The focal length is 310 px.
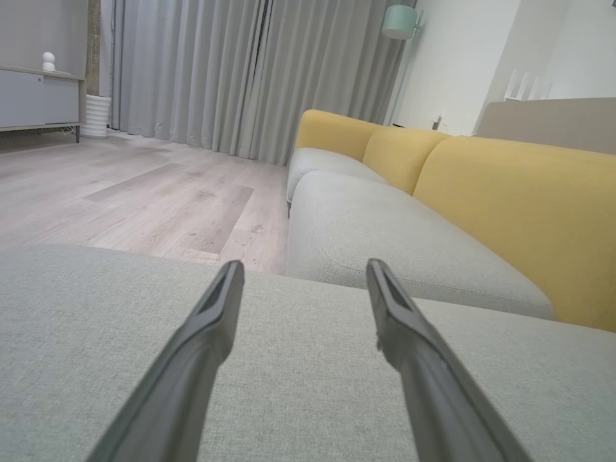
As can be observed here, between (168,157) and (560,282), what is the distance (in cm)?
279.7

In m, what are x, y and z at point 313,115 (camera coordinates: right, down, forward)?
(0.046, -1.007, 2.767)

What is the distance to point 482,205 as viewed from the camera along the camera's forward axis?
3.571 ft

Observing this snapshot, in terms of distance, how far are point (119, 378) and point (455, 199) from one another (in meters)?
1.289

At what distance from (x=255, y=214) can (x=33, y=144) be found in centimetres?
173.9

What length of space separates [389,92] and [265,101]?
4.445ft

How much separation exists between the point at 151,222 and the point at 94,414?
4.354ft

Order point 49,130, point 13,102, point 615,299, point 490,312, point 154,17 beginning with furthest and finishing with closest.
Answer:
point 154,17
point 49,130
point 13,102
point 615,299
point 490,312

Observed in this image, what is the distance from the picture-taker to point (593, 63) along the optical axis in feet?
4.447

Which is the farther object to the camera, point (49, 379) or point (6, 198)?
point (6, 198)

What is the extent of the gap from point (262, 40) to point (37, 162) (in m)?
2.421

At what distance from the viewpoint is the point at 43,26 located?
223.6 centimetres

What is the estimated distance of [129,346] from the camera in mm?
240

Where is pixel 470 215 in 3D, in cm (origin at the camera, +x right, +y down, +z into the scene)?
(58.3, -5.6, 113.2)

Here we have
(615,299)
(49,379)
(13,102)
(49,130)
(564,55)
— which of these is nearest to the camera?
(49,379)

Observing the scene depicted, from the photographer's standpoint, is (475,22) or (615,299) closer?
(615,299)

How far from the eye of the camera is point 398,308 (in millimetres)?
81

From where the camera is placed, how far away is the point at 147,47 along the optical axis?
3.207 metres

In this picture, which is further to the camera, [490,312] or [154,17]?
[154,17]

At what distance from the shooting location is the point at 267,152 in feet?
11.897

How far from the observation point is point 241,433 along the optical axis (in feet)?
0.632

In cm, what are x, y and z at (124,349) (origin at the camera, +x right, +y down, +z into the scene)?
(-14.4, 9.3, 23.7)

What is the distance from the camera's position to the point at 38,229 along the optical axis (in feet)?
3.587
